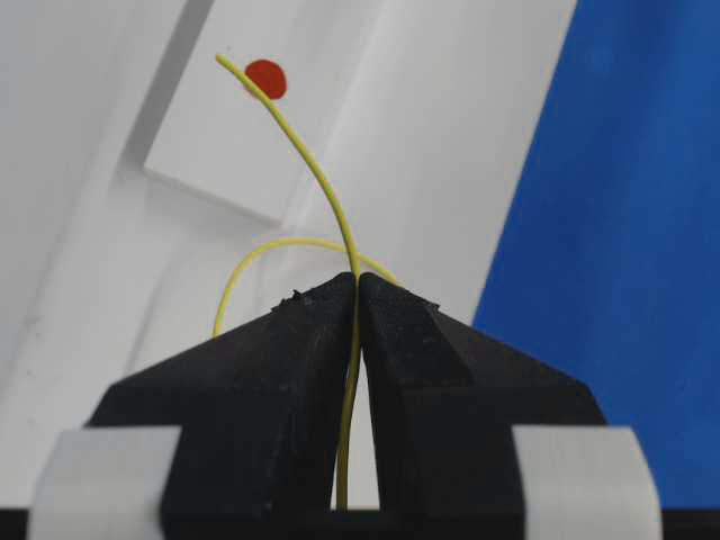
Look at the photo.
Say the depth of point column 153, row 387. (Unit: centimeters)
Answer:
7.6
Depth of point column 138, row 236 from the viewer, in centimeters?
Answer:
27.2
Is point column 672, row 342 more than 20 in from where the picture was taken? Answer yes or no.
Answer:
No
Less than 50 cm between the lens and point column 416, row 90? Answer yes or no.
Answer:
Yes
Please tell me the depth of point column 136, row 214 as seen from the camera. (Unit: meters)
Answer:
0.273
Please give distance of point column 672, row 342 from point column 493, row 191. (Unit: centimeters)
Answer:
10.5
